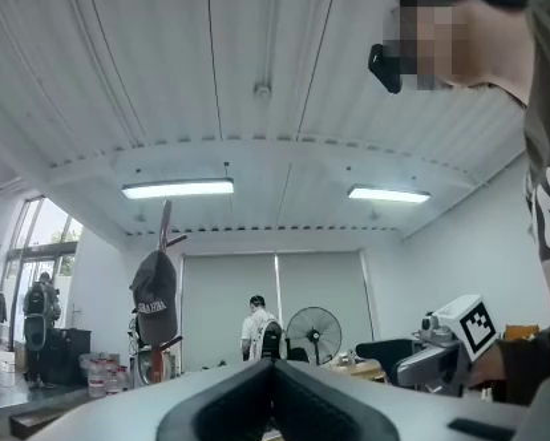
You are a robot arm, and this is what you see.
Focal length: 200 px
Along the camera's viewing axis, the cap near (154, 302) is 49 cm out.
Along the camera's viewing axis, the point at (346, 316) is 336 cm out.
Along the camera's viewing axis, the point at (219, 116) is 172 cm out.
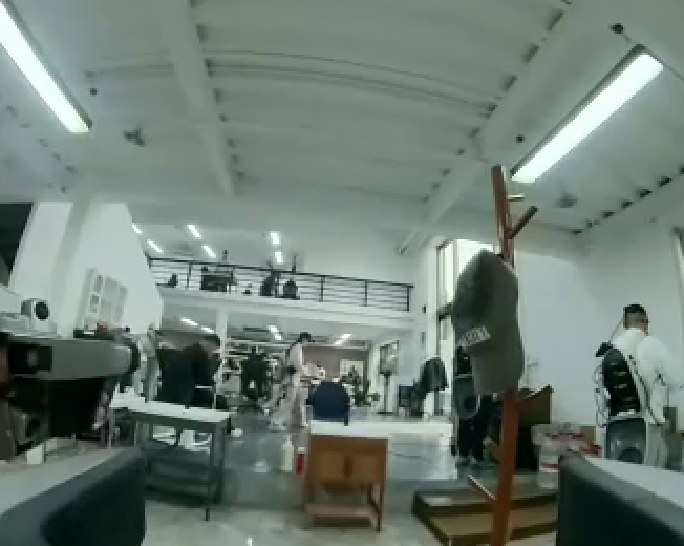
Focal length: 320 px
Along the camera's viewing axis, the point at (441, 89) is 184 cm out.
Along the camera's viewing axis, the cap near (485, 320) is 58 cm out.
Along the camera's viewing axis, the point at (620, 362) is 166 cm out.
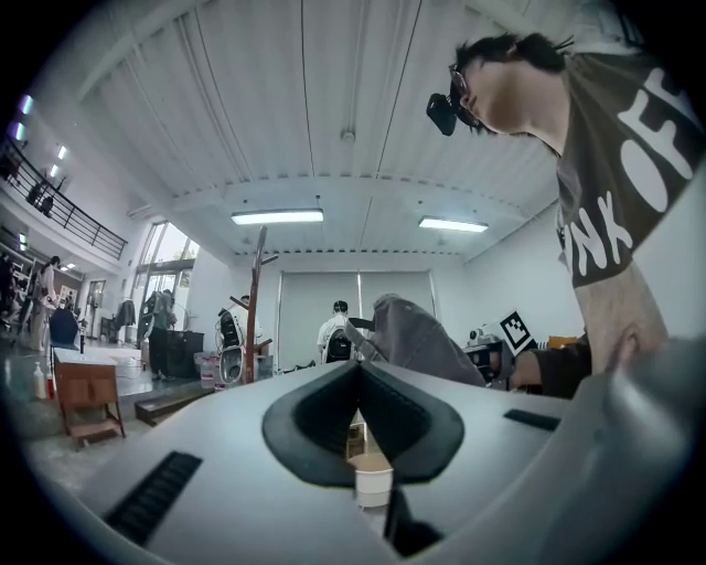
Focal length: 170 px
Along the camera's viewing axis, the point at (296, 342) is 322 cm out.
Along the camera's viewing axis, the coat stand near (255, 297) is 67 cm out.
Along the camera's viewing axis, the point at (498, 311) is 300 cm out.
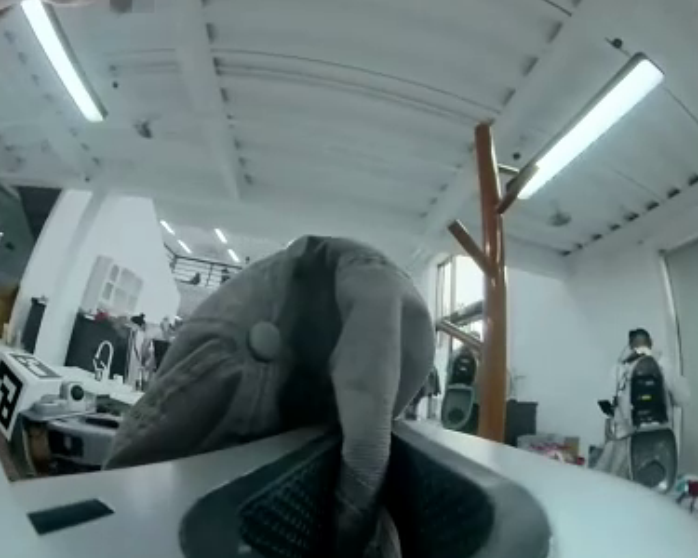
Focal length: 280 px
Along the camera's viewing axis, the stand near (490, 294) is 36 cm out.
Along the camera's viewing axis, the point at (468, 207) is 252 cm out.
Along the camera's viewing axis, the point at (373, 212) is 277 cm out.
